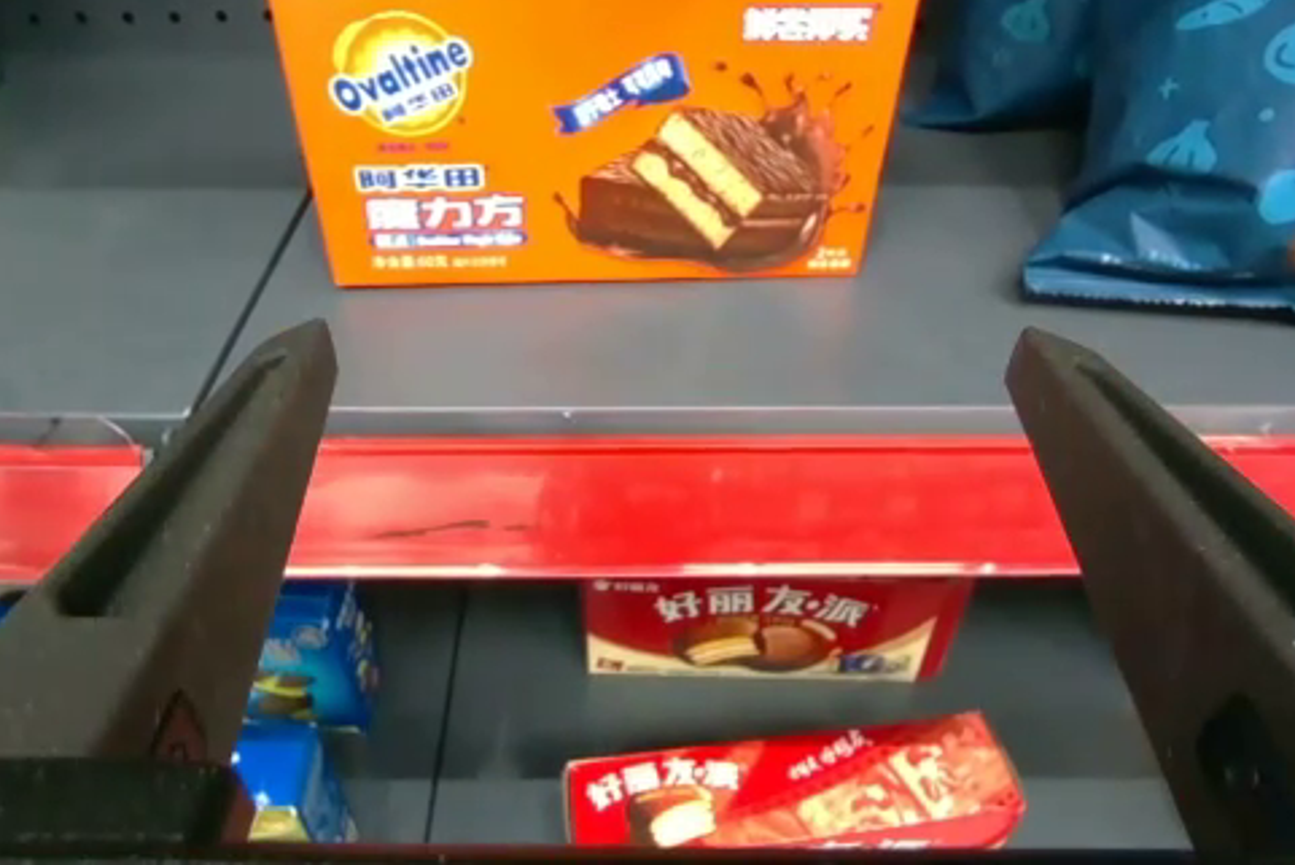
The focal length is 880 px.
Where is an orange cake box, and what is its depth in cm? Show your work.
Location: (593, 101)
Opposite edges: (295, 107), (896, 101)
Size in the image = sqrt((896 - 295)^2 + (107 - 101)^2) = 601 px
Real size ≈ 20.4 cm
Distance = focal length * real size / size in the image = 880 * 20.4 / 601 = 29.9 cm
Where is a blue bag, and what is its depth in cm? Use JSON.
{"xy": [1280, 181], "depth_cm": 29.1}
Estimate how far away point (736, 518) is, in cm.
28.1
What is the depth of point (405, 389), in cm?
28.9
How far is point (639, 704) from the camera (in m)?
0.710
